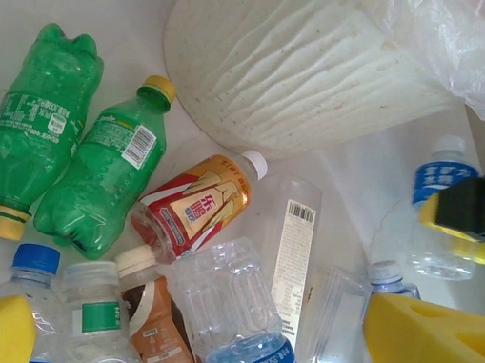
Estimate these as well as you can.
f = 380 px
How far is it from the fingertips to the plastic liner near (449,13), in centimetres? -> 17.3 cm
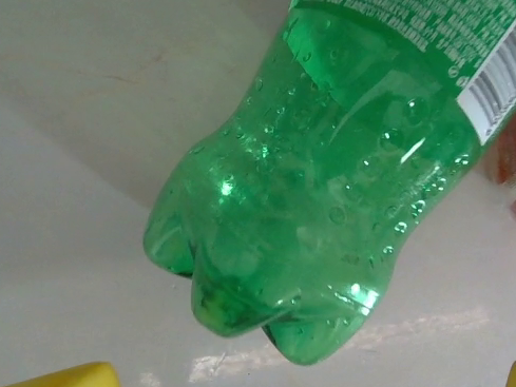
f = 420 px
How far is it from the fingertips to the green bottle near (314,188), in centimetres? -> 4.4 cm
